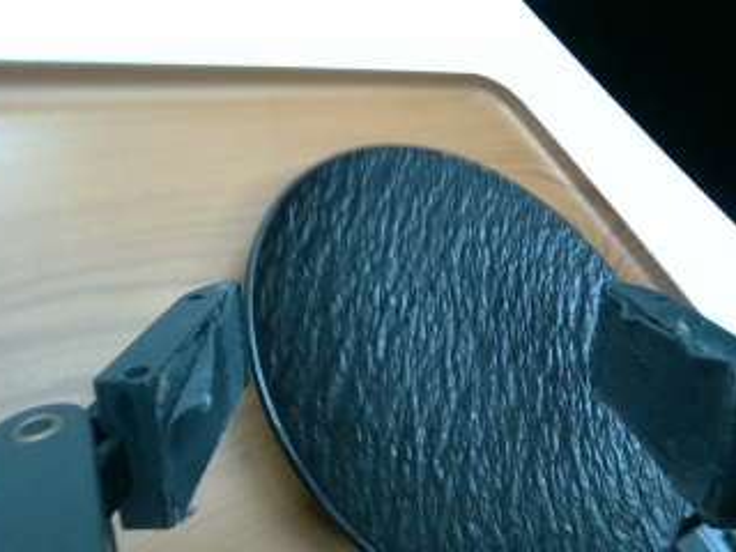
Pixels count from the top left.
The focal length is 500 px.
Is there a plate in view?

Yes.

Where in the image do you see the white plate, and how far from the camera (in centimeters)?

Not found.

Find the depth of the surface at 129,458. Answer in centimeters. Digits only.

6.7

